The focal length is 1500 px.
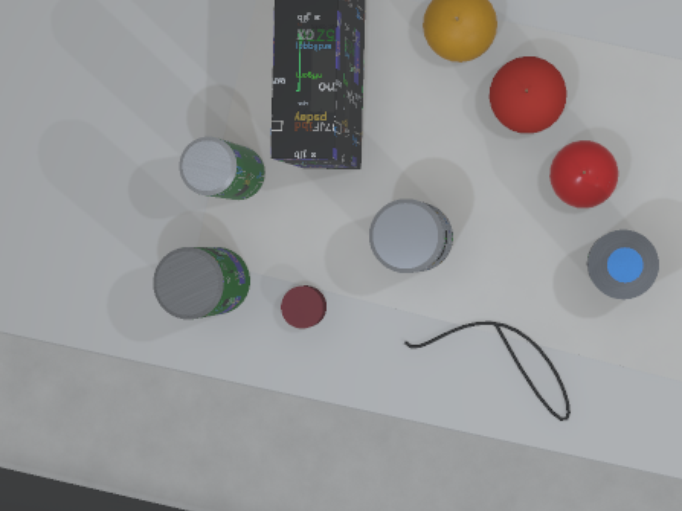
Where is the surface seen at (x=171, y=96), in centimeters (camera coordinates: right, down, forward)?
(-16.8, -15.7, 148.2)

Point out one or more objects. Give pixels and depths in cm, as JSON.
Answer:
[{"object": "box", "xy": [318, 41], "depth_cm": 128.9}, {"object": "can", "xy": [200, 282], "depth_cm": 135.2}]

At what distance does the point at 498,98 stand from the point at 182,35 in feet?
1.072

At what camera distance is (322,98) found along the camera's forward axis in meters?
1.288

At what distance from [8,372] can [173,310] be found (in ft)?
3.597

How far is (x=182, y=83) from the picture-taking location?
1480mm

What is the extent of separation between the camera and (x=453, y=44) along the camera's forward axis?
1.381 meters

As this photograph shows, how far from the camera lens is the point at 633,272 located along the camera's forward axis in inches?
50.23

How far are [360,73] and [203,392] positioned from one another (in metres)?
1.003

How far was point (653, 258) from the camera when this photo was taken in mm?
1308

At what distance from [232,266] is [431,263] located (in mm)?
199

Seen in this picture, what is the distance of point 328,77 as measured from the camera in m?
1.287

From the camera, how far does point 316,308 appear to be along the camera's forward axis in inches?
56.59

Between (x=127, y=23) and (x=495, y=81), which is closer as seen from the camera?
(x=495, y=81)

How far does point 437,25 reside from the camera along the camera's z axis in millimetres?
1381

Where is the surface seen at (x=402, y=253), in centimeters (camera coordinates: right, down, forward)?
(5.4, -0.1, 132.4)
